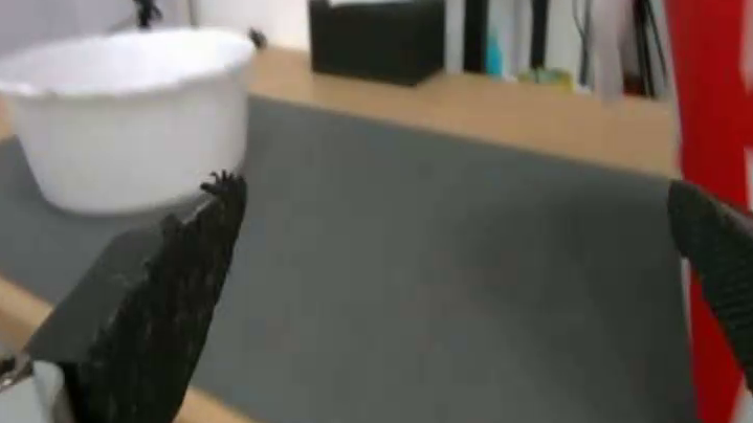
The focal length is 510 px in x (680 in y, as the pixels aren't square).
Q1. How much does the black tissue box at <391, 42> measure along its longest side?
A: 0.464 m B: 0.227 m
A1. B

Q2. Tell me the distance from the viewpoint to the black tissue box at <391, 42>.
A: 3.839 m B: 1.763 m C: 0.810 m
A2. C

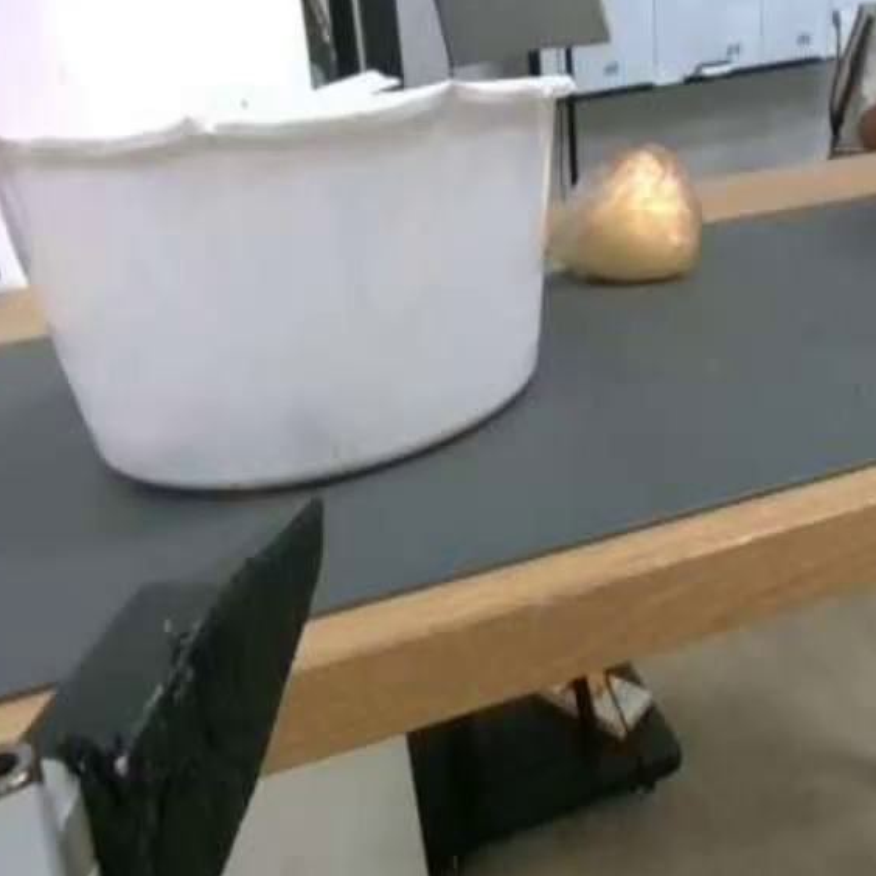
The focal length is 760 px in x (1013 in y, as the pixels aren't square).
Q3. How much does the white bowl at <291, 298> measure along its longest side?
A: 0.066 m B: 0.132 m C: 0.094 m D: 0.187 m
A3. D

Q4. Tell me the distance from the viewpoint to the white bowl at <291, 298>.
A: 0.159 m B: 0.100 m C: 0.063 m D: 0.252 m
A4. D

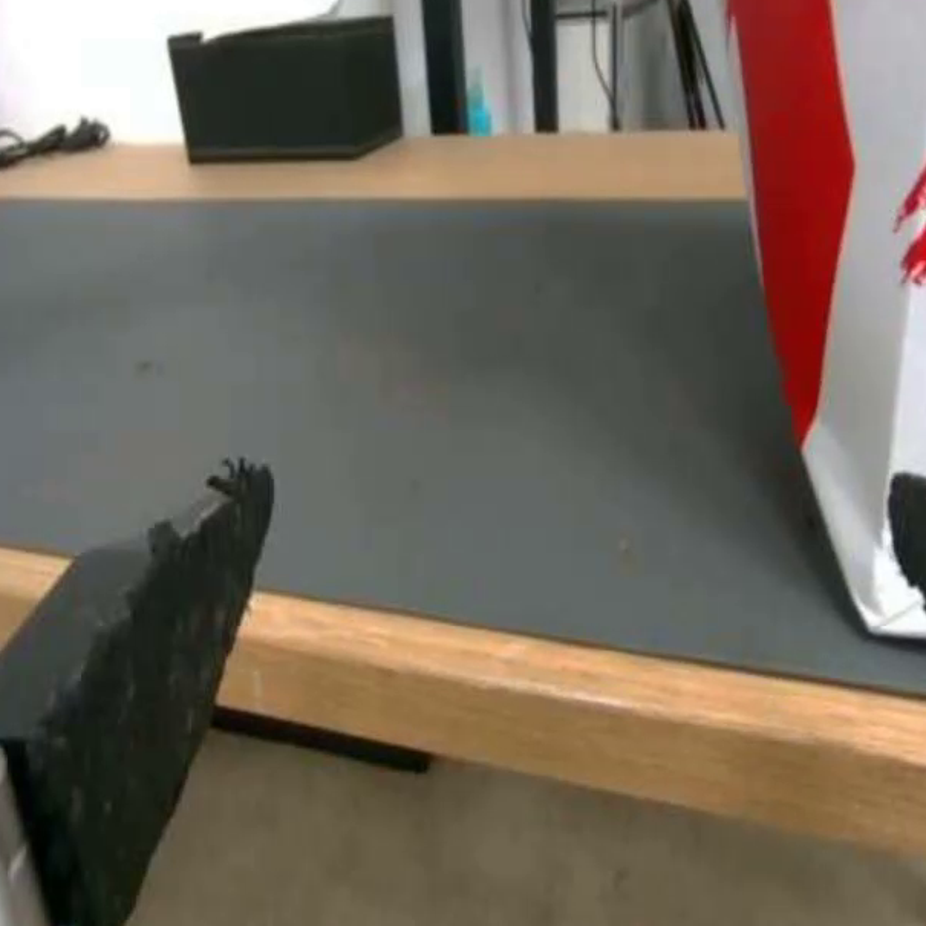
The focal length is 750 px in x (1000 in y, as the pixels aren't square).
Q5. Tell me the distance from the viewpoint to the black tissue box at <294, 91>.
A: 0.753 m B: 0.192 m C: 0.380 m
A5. A

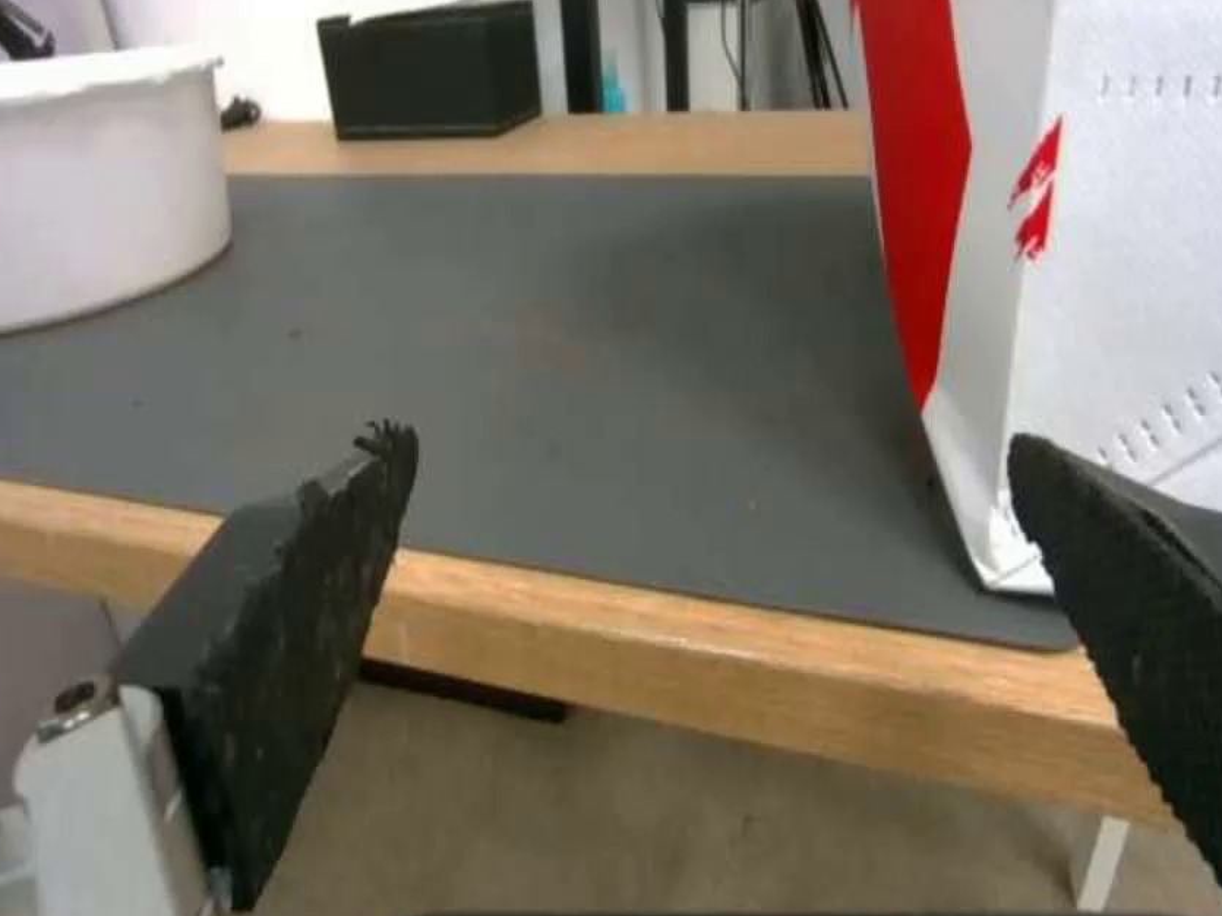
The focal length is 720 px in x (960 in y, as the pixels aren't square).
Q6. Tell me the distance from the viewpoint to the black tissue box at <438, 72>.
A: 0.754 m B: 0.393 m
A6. A

